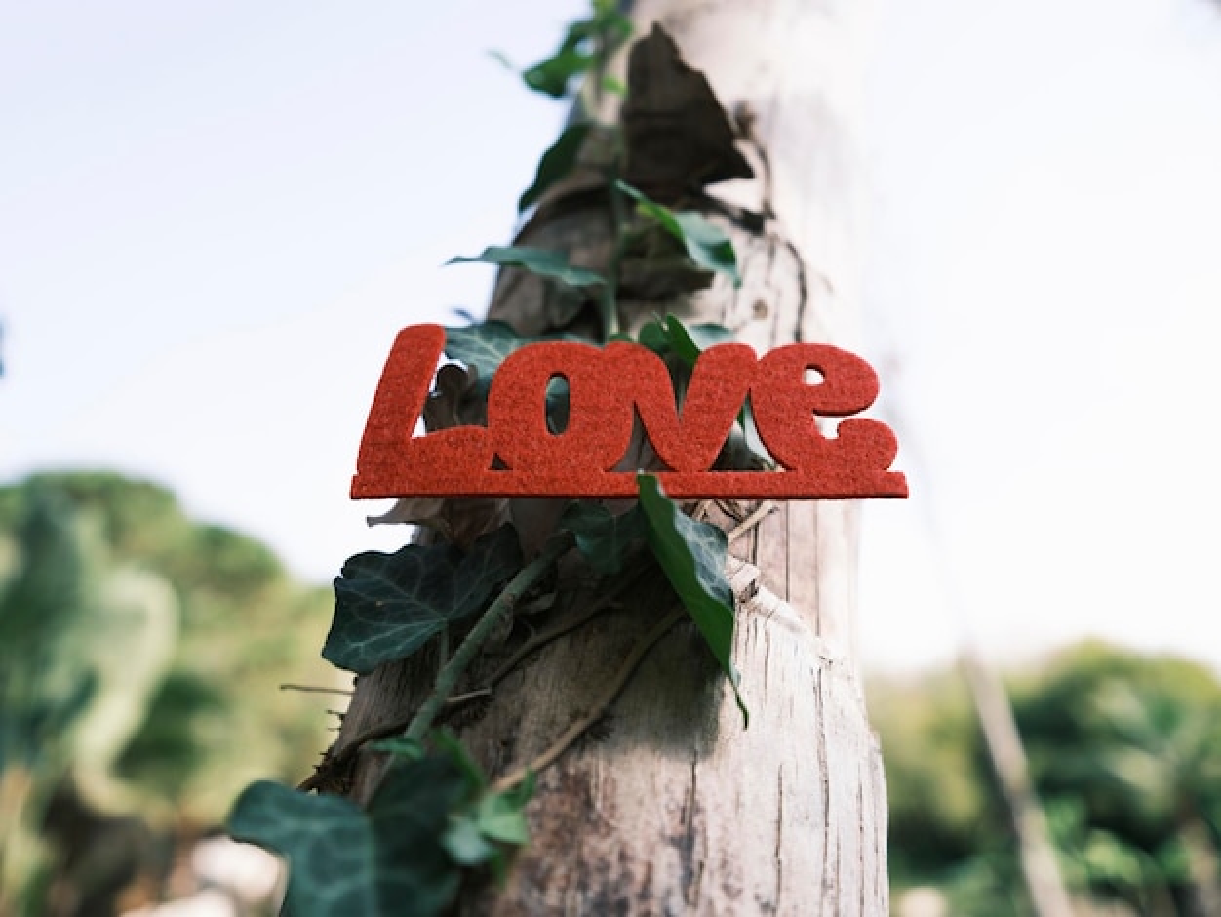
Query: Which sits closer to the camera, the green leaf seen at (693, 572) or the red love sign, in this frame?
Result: The green leaf.
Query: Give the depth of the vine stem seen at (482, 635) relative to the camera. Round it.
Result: 9 inches.
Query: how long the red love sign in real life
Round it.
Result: 5 inches.
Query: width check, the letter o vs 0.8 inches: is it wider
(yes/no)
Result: Yes.
